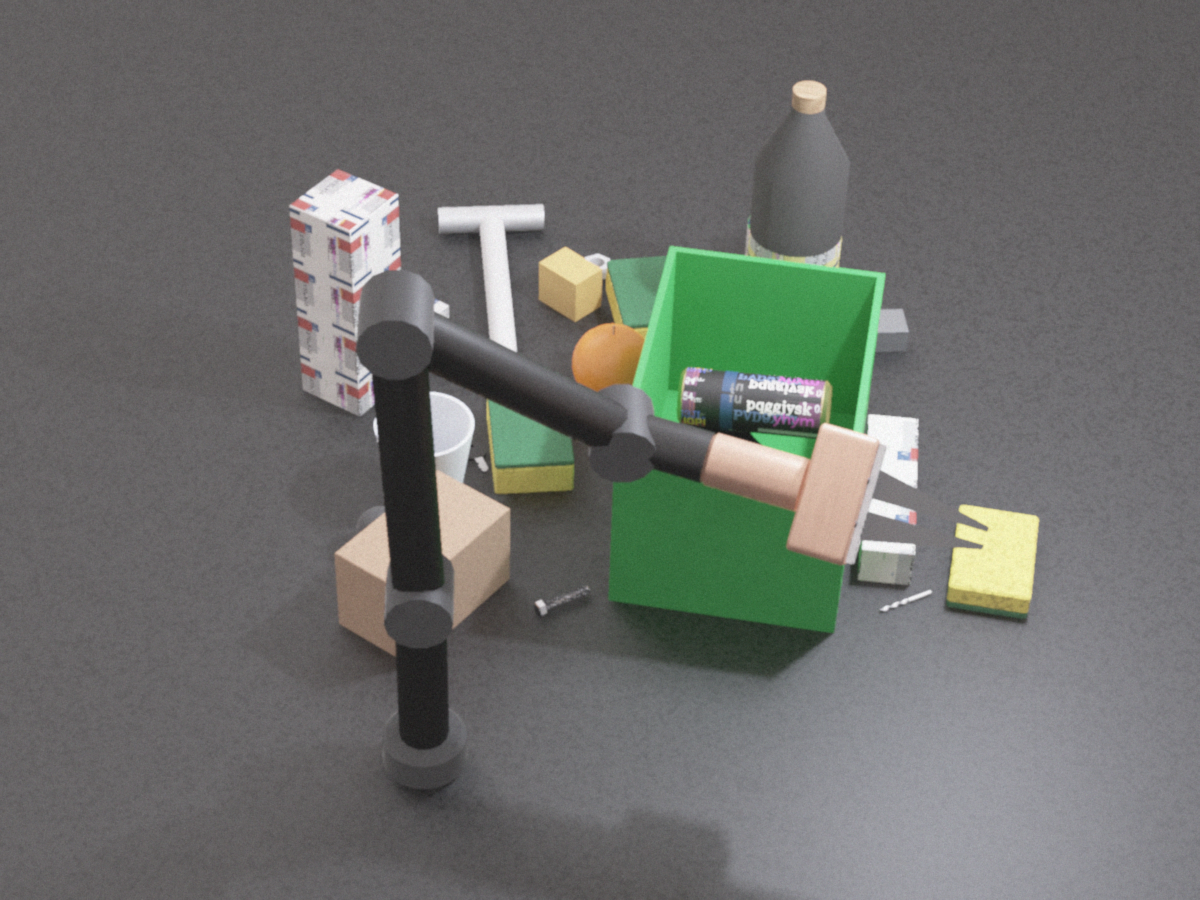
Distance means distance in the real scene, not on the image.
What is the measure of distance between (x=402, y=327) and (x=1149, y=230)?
117.8 cm

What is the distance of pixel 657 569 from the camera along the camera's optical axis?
204.3 cm

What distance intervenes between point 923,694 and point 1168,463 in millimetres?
402

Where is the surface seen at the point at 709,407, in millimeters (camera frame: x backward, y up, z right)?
(-2103, 38, 98)

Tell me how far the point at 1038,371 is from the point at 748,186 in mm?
411

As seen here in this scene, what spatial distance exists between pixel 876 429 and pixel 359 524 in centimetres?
49.1

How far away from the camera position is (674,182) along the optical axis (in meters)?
2.56

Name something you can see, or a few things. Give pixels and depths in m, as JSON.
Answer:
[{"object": "hammer", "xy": [494, 254], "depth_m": 2.413}, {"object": "sponge", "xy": [995, 566], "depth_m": 2.085}]

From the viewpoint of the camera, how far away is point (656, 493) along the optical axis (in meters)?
1.99

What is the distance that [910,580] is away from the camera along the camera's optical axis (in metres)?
2.10

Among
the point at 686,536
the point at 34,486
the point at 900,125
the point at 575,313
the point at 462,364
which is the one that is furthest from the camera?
the point at 900,125

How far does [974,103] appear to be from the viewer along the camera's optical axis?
8.847ft

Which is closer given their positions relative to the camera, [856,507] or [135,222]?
[856,507]

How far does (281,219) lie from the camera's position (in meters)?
2.49

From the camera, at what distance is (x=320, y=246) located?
214.6 cm

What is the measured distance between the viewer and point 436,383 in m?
2.30

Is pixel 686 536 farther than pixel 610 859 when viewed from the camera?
Yes

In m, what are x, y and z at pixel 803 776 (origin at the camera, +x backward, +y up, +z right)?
(-1.931, -0.267, 0.167)
